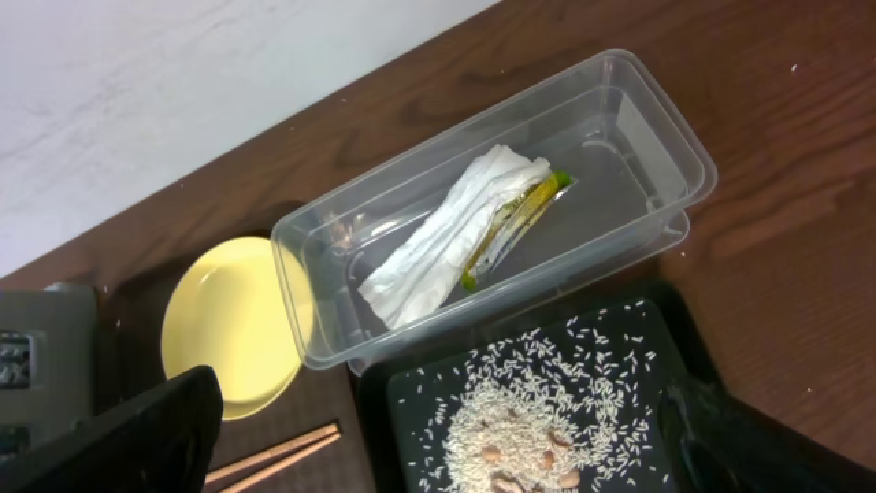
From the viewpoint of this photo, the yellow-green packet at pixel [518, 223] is 15.3 inches away.
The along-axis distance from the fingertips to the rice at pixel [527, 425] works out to 7.8 inches.
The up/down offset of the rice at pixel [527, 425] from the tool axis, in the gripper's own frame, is 8.5 inches down.
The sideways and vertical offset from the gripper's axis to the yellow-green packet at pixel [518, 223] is 2.8 inches right and 2.9 inches down.
